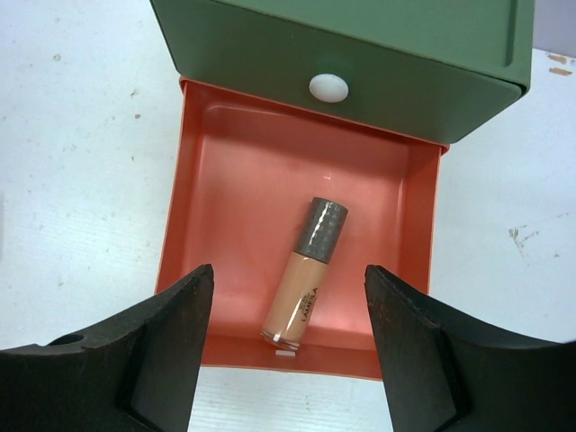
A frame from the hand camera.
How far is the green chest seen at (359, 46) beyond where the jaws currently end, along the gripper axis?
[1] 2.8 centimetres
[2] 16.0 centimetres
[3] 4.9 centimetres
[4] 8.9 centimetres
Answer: [4] 8.9 centimetres
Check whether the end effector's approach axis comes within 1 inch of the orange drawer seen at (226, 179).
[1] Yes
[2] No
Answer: [2] No
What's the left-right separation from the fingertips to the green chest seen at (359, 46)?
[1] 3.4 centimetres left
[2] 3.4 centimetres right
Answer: [2] 3.4 centimetres right
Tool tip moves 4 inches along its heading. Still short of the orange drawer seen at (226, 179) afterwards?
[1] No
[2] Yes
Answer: [2] Yes
